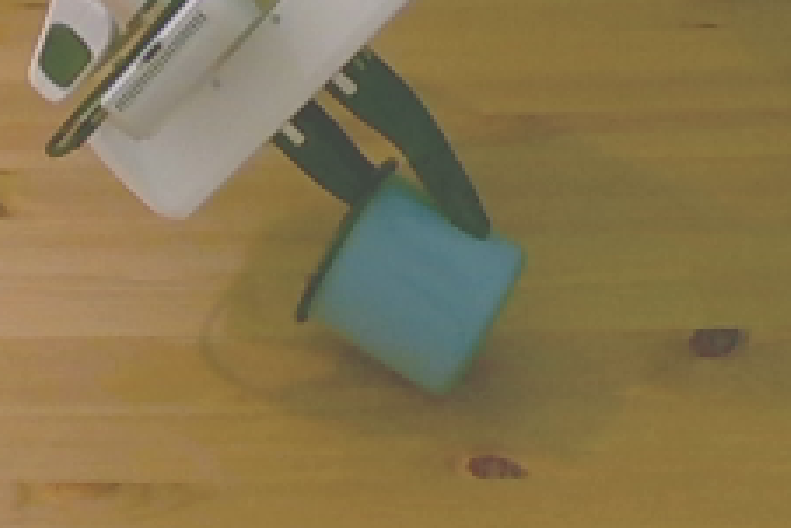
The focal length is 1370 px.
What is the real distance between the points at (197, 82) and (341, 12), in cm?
7.9
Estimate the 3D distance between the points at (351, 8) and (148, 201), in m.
0.147
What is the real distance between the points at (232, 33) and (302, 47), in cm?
3.4
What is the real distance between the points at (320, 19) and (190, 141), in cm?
9.3
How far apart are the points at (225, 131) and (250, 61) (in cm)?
3.8
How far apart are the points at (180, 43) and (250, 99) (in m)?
0.041
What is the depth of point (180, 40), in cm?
61.4
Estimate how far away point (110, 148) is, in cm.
64.5
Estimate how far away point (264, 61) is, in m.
0.604
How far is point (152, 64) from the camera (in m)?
0.622
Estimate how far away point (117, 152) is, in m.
0.646
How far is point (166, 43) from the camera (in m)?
0.611
